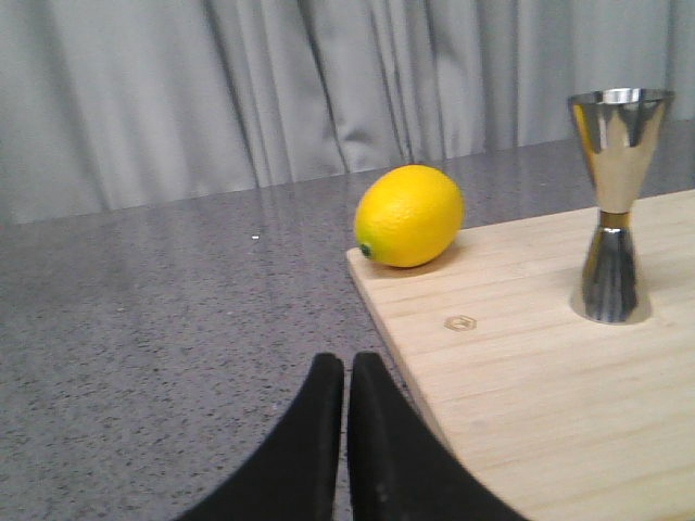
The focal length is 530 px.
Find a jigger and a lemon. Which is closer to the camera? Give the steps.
Jigger: pixel (614, 205), depth: about 27.3 cm
Lemon: pixel (408, 215), depth: about 34.1 cm
Compare the depths: 27.3 < 34.1
Closer to the camera: jigger
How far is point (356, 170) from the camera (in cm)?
74.9
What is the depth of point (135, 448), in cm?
26.2
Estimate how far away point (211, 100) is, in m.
0.673
